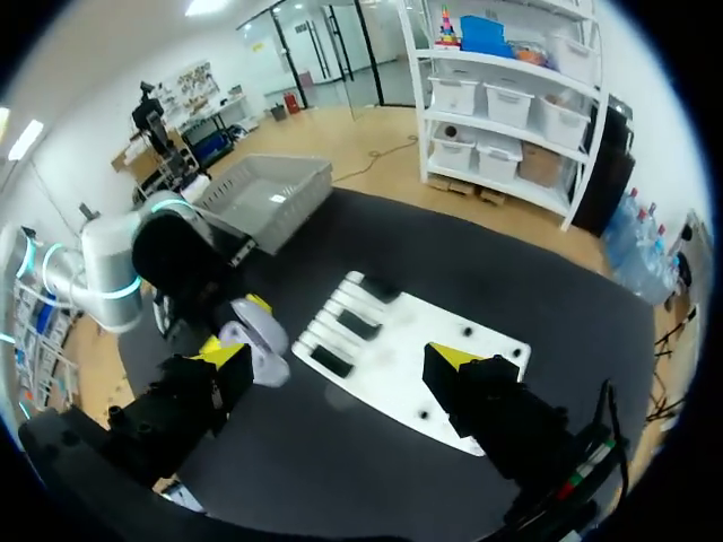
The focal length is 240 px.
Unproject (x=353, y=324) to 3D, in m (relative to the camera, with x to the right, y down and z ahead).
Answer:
(0.008, 0.079, 0.303)

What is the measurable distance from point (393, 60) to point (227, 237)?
356.9cm

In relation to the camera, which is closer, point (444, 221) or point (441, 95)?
point (444, 221)

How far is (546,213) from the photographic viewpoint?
4.097 ft

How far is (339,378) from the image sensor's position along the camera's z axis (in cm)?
28.3

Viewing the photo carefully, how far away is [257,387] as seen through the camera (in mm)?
294

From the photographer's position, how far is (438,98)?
111.5 cm

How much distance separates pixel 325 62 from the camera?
279.0 cm

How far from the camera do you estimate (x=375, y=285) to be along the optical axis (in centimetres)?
32.8

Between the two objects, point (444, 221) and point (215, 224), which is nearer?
point (444, 221)

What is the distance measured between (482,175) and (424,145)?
453 millimetres

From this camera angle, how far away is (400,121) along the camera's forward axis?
248.6 cm

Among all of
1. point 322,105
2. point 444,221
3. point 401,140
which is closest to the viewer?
point 444,221

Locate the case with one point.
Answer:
(253, 333)

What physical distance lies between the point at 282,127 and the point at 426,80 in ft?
9.101

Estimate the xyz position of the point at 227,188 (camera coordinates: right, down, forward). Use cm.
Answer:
(-34.7, -22.0, 61.0)

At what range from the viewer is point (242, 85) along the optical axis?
326.6 cm

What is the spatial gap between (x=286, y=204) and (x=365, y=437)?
394 mm
